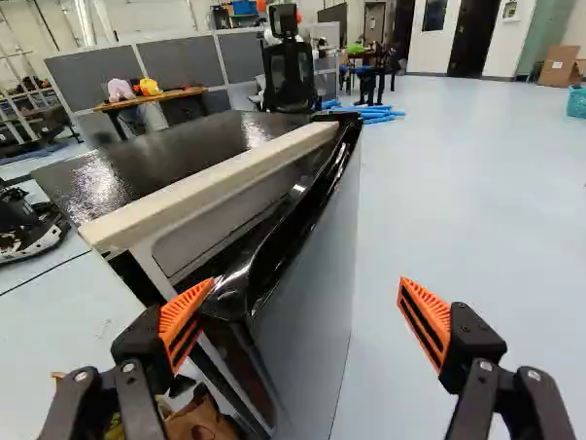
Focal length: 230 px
**Question:** Distance of the spot at (441,59) relative to the spot at (378,126)?
a: 2.1m
b: 7.2m
c: 4.8m
d: 3.2m
**Answer:** c

**Question:** Verify: the spot at (161,345) has smaller depth from the camera than the spot at (418,5).
a: Yes
b: No
**Answer:** a

**Question:** Estimate depth: the spot at (359,62).
a: 9.1m
b: 3.2m
c: 5.4m
d: 15.3m
**Answer:** c

**Question:** Need to know the nearer one: the spot at (522,65) or the spot at (378,126).
a: the spot at (522,65)
b: the spot at (378,126)
**Answer:** b

